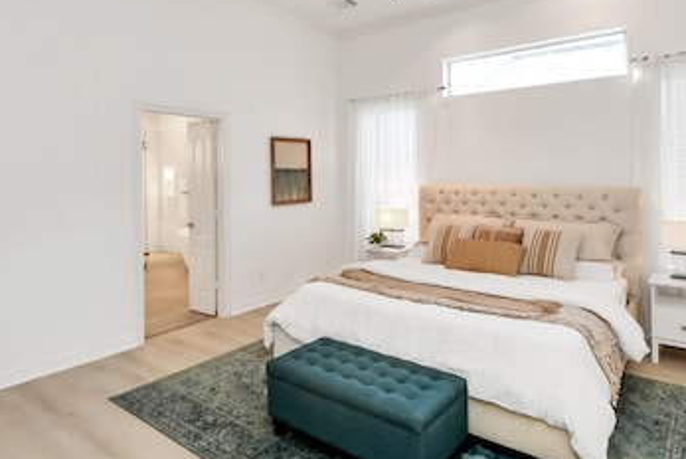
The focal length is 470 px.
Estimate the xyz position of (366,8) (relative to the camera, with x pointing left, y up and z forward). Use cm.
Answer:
(-29, 256, 508)

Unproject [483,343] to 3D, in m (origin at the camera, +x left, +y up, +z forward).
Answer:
(-0.77, -0.59, 2.56)

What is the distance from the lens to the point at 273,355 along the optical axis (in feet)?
12.7

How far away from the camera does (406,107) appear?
17.5ft

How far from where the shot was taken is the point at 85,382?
3704mm

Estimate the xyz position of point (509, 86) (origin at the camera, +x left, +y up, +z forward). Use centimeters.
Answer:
(-177, 153, 466)

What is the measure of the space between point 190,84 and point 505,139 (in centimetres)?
320

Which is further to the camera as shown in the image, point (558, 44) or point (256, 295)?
point (256, 295)

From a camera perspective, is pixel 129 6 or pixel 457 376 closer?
pixel 457 376

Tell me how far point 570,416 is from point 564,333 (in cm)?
41

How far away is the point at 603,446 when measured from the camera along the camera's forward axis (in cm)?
224

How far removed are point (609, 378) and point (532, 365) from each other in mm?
539

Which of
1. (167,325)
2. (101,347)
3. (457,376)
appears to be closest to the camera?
(457,376)

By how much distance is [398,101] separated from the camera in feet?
17.7

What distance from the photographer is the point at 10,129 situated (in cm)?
349

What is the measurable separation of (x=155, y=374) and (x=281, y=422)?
146cm

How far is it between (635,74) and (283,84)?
3.67 m

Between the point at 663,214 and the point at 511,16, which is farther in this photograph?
the point at 511,16

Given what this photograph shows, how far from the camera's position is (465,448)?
2718 mm

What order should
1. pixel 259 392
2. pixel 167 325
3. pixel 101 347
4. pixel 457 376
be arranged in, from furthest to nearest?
1. pixel 167 325
2. pixel 101 347
3. pixel 259 392
4. pixel 457 376

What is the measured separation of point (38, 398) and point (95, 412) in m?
0.52

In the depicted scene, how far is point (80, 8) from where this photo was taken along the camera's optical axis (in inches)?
147

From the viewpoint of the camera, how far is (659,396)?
123 inches
